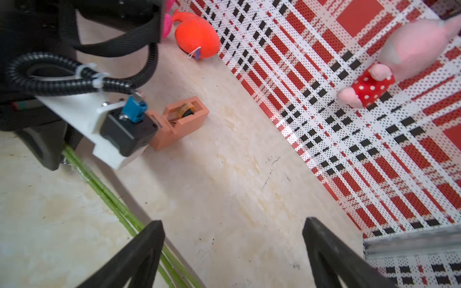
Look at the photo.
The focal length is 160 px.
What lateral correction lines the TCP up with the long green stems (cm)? 14.8 to the left
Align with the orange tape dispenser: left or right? left
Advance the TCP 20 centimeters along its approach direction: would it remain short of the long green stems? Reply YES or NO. NO.
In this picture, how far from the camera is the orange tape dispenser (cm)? 29.1
